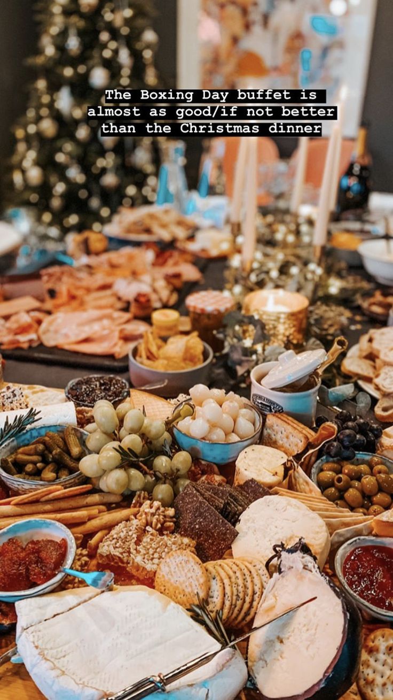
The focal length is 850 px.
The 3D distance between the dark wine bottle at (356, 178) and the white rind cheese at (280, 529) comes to 1283 millimetres.
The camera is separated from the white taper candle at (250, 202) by 1477 millimetres.
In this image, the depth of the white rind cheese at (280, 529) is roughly 979 millimetres.
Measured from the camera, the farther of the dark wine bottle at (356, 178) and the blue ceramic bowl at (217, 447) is the dark wine bottle.
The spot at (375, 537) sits 983 millimetres from the camera.
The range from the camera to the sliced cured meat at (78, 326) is 1505 millimetres.
